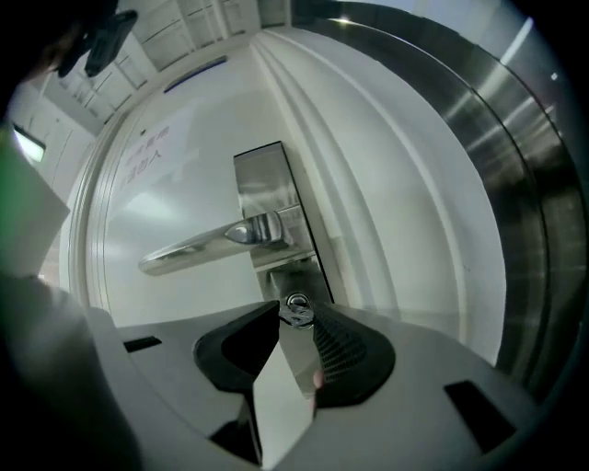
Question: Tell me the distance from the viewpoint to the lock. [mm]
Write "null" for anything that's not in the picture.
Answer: 128 mm

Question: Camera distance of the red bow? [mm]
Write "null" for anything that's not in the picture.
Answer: null

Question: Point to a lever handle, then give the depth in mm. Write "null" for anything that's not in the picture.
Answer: (199, 244), 83 mm

